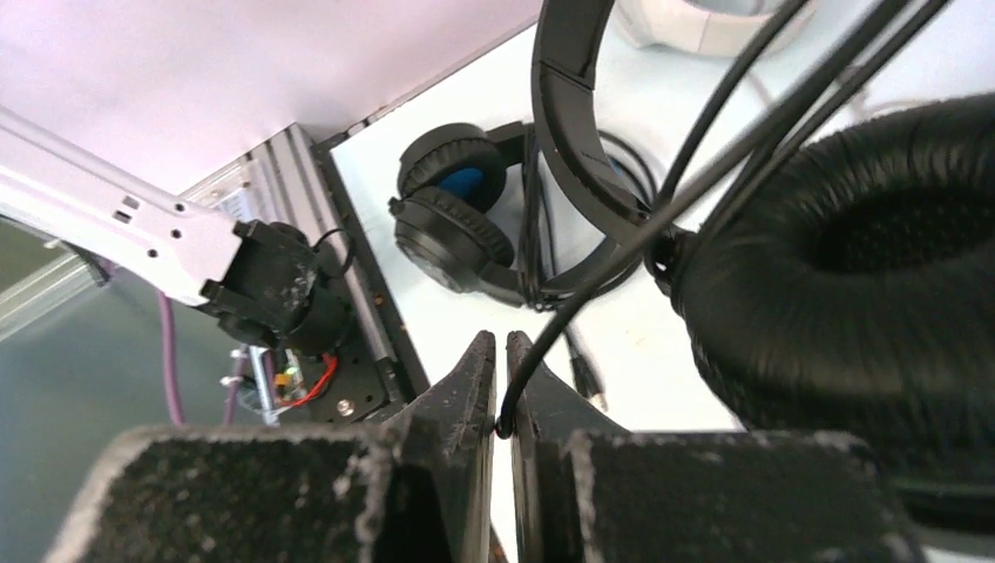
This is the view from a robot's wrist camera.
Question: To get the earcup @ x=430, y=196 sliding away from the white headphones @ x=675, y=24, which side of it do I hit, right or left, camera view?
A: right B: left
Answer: A: right

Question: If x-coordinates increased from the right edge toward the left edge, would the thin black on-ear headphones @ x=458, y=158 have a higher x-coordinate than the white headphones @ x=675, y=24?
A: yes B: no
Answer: A: yes

